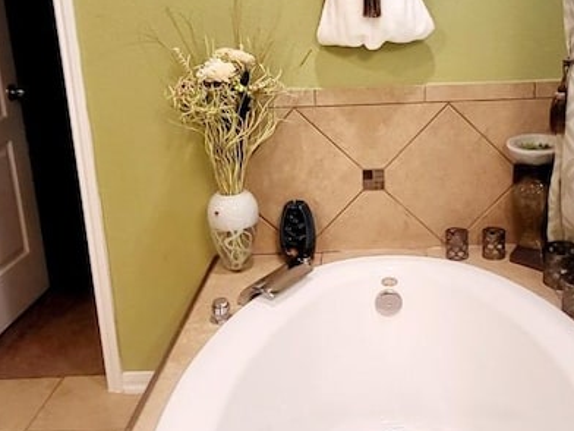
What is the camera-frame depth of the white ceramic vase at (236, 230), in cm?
162.8
